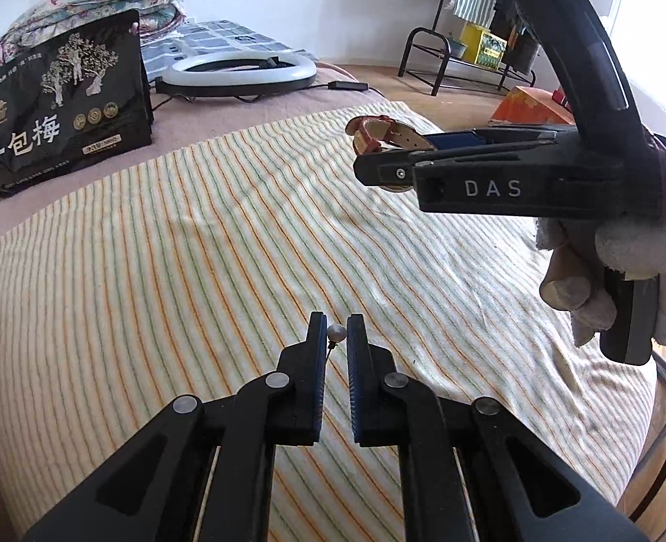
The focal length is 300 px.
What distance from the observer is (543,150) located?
0.269 feet

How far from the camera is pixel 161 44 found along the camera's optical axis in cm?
60.2

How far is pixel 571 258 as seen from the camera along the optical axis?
11.3cm

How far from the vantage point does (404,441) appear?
6.6 cm

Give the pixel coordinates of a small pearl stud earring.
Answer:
[336,331]

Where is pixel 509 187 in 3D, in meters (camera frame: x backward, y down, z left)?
(-0.084, -0.027, -0.059)

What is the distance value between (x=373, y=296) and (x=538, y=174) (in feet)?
0.419

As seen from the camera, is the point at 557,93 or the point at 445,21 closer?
the point at 557,93

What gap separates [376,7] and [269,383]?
2065mm

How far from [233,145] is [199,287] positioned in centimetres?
15.9

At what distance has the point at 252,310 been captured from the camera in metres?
0.166

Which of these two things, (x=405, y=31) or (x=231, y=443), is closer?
(x=231, y=443)

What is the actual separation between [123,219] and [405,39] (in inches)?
86.12

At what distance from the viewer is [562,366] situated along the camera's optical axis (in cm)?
16.9

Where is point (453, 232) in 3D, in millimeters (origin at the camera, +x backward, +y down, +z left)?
(-237, -31, -102)

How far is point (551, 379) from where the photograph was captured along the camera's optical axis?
0.162m

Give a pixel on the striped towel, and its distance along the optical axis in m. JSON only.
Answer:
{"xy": [189, 256], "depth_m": 0.178}

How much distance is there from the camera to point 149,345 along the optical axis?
0.459 ft

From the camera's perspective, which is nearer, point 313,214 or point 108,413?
point 108,413
